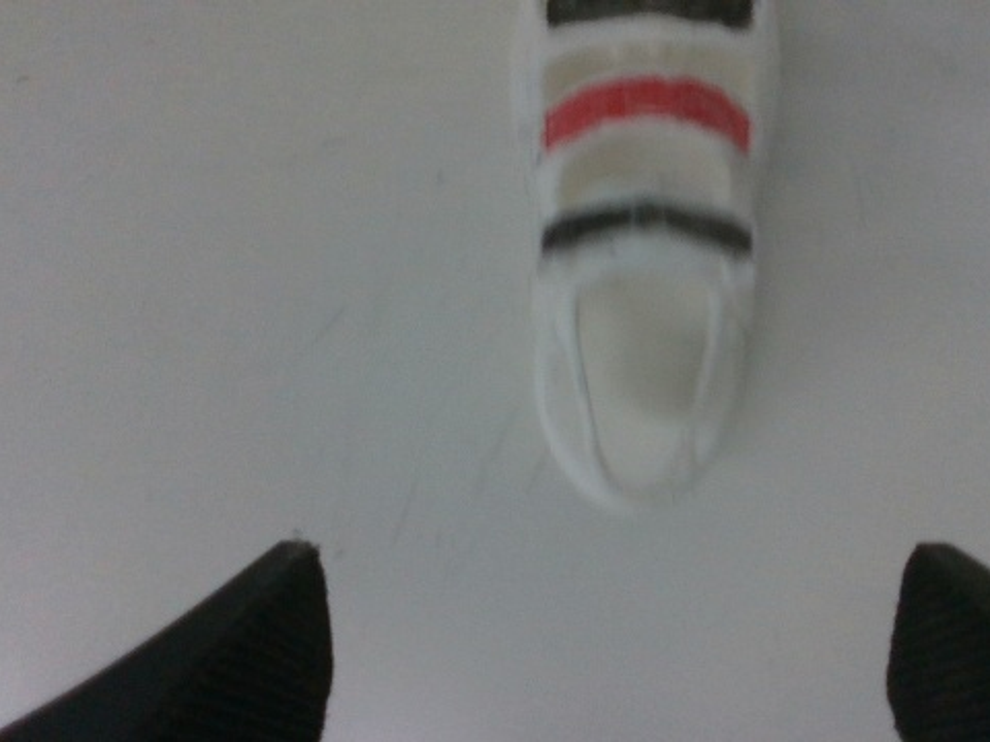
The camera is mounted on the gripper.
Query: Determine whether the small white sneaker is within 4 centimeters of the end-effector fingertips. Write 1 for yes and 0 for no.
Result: 0
